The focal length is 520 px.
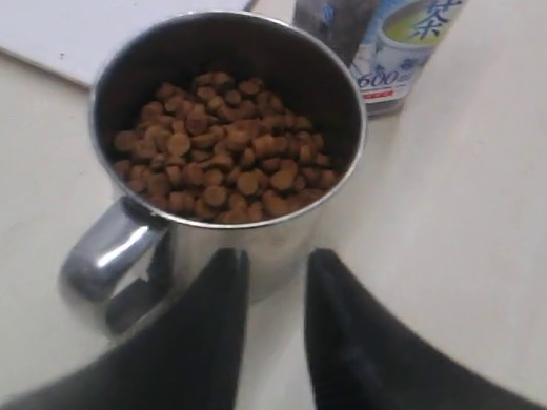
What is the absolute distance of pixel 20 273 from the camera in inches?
8.14

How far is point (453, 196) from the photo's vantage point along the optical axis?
9.55 inches

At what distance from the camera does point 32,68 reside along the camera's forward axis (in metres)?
0.258

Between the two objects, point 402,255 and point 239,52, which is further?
point 402,255

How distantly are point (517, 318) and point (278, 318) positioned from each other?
0.325 ft

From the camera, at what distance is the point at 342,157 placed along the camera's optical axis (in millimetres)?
174

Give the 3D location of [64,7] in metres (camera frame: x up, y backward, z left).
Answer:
(0.105, -0.273, 0.111)

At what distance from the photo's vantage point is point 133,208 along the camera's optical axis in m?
0.144

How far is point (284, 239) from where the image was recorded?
0.512 feet

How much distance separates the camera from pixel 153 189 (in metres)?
0.164

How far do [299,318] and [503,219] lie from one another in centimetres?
10.8

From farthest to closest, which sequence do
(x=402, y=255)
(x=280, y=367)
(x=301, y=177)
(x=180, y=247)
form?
(x=402, y=255), (x=280, y=367), (x=301, y=177), (x=180, y=247)

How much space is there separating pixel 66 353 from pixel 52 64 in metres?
0.141

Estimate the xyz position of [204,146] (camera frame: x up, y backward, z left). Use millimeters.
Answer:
(20, -174, 23)

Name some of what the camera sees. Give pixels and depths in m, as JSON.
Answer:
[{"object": "mug wall", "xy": [264, 248], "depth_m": 0.157}]

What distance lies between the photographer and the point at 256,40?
18.4 cm

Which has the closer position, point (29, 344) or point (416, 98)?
point (29, 344)

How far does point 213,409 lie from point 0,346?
0.506ft
